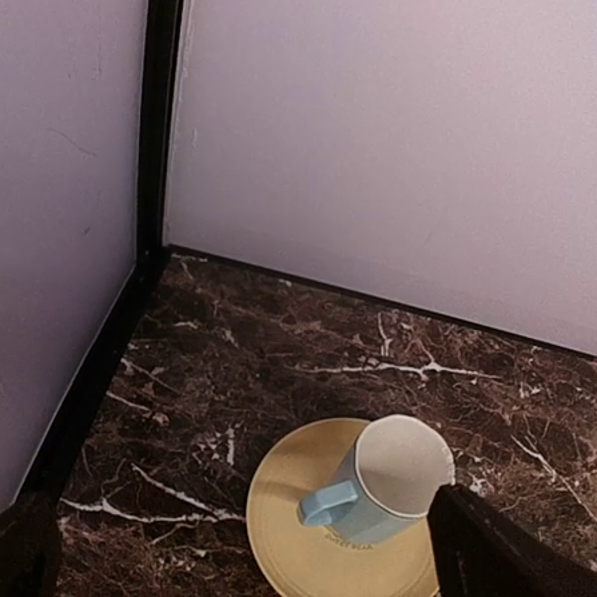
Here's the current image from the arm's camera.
Which direction, left or right, would the mug travel in this view if relocated farther from the gripper on the same side?
a. left
b. right
b
In standard image coordinates, is the x value of the mug greater than half the image width?
a. no
b. yes
b
